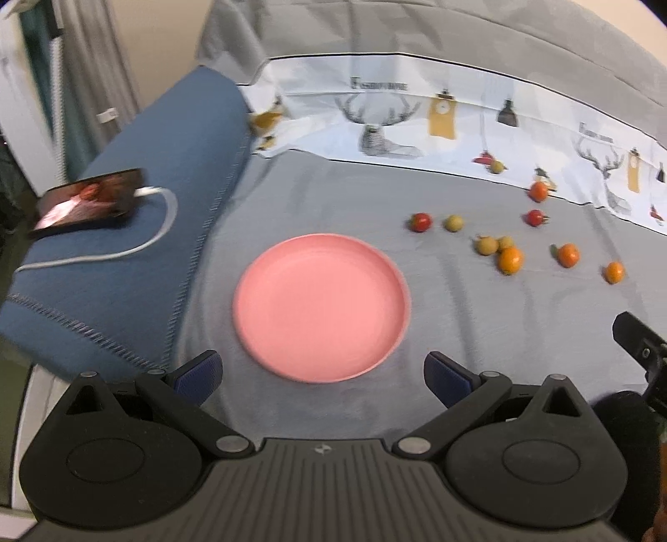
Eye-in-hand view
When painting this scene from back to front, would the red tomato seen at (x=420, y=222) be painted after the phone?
No
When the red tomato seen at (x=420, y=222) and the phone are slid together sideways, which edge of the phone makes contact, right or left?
Right
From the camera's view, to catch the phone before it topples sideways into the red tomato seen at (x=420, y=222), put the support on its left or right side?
Right
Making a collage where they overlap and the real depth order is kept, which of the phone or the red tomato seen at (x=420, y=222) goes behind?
The red tomato
